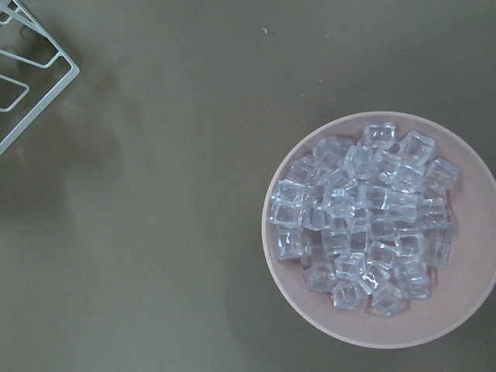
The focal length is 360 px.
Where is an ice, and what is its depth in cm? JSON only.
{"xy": [349, 294], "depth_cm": 34.9}
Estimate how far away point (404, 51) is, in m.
0.39
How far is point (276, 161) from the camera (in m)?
0.41
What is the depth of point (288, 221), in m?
0.33
